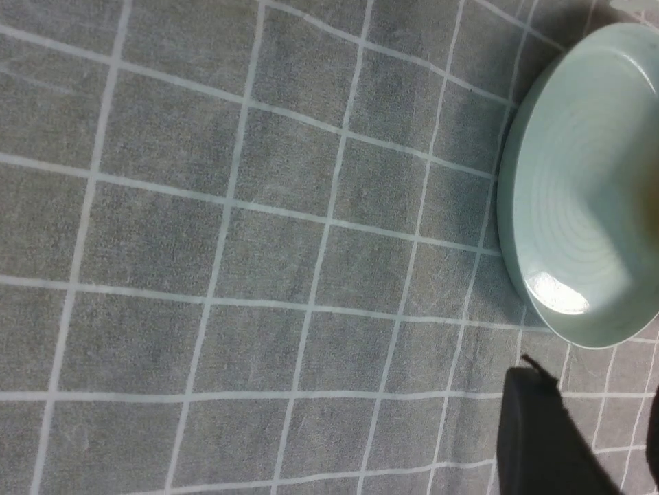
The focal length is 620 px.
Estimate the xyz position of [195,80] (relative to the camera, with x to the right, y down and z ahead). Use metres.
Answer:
(-0.050, -0.063, 0.238)

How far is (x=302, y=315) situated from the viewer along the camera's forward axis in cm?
28.1

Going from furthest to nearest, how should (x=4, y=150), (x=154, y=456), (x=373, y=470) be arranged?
(x=373, y=470)
(x=154, y=456)
(x=4, y=150)

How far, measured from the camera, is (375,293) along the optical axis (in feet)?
1.00

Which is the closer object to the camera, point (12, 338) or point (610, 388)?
point (12, 338)

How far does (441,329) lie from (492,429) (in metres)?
0.09

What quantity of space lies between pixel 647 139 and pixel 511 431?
374 millimetres

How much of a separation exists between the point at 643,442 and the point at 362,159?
0.20 meters

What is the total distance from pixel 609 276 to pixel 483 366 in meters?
0.13

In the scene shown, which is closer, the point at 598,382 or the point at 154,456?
the point at 154,456

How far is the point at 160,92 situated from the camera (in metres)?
0.23

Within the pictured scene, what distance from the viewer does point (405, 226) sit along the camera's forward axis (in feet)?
1.02

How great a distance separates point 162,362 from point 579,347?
293 millimetres

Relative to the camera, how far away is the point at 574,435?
92 millimetres

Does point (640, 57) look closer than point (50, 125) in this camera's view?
No

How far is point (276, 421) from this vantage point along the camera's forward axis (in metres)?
0.28

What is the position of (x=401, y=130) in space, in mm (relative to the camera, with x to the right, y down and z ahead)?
(35, -56, 299)

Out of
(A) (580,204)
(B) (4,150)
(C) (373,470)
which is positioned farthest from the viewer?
(A) (580,204)

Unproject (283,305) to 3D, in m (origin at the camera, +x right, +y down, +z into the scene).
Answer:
(-0.020, 0.026, 0.274)

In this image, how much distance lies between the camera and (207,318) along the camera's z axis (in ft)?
0.83

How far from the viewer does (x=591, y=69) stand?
0.37m

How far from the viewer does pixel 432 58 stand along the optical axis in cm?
30.5

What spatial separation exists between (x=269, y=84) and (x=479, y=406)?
0.22 m
